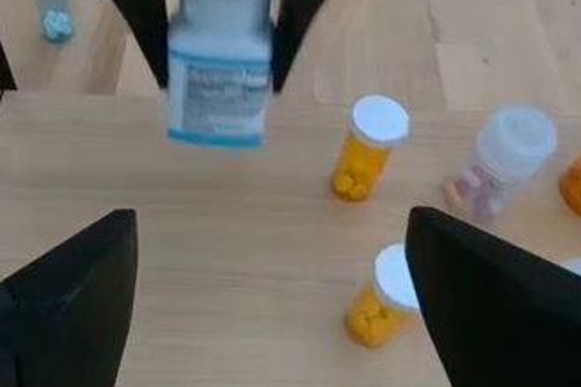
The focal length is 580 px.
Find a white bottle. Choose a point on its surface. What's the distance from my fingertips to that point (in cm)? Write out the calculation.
Where the fingertips would meet: at (272, 231), depth ≈ 10.9 cm
White bottle: at (222, 27), depth ≈ 24.4 cm
Ahead = object depth − fingertip depth = 24.4 − 10.9 = 13.5 cm
Right of the fingertips ≈ -0.8 cm
Down from the fingertips ≈ -6.2 cm
Total distance = √(ahead² + right² + down²) = √(13.5² + (-0.8)² + (-6.2)²) = 14.9 cm
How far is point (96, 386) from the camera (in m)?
0.08
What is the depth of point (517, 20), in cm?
47.1
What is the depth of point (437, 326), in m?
0.09
